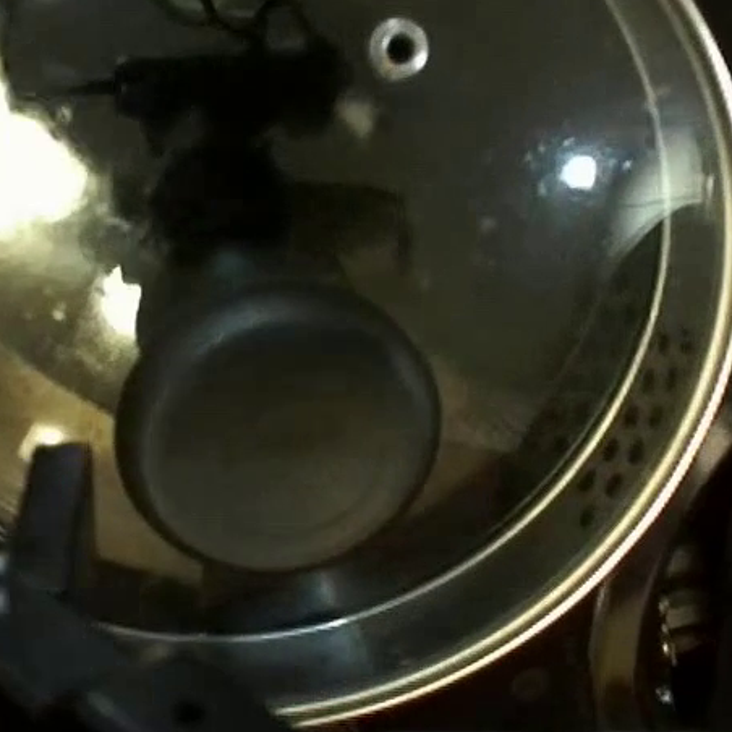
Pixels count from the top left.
Q1. If your eyes travel down the frame, which of the lid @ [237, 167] or the dark round knob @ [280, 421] is the final one they meet?
A1. The dark round knob.

Q2. Scanning sideways across the image, starting from which edge, left or right, would the lid turn up sooner?
A2. Left.

Q3. Suppose the lid gets bumped leftward in the photo. Does that move it toward the centre?
A3. No.

